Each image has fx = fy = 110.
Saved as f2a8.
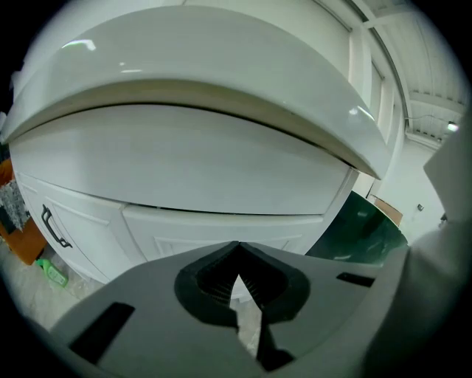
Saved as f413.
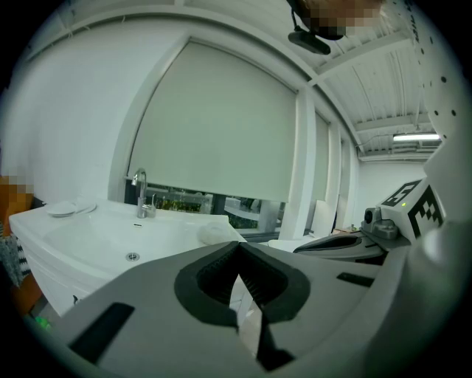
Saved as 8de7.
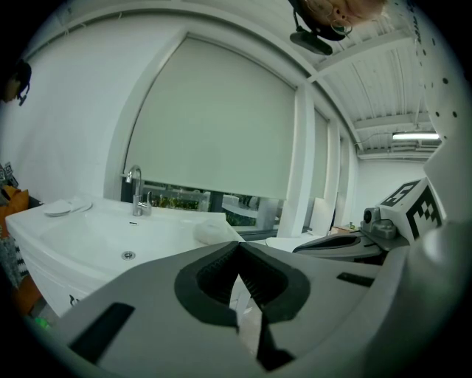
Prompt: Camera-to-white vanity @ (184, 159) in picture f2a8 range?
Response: I'd estimate 4.0 in.

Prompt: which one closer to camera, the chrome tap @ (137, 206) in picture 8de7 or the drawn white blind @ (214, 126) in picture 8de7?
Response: The chrome tap, by the look of it.

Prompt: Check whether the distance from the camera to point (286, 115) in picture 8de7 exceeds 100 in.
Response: nope

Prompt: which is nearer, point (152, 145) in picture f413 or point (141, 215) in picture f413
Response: Point (141, 215) in picture f413 is closer to the camera.

